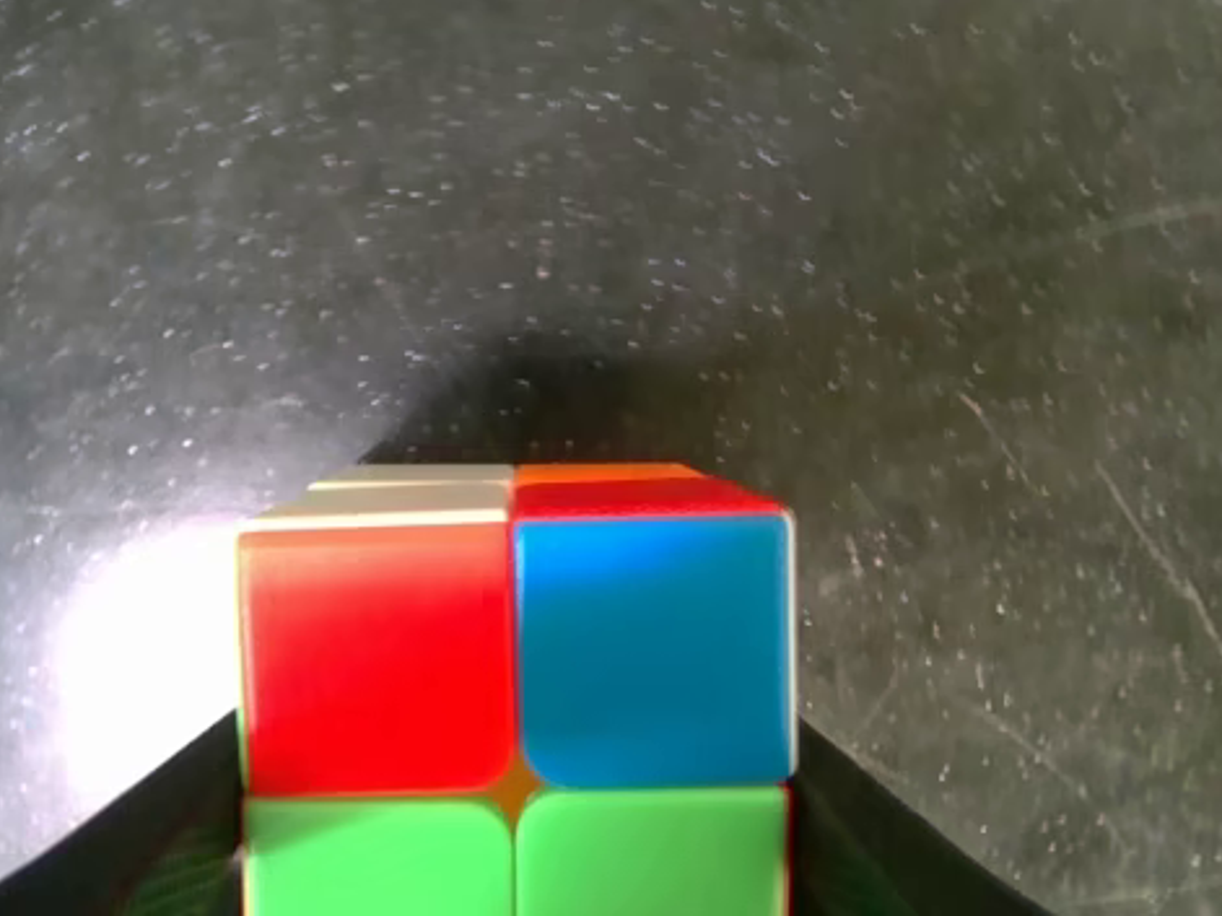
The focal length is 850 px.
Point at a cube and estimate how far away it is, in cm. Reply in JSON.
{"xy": [655, 569], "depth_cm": 7.9}
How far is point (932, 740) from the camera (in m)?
0.13
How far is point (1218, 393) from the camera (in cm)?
12.9
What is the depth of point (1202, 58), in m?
0.13
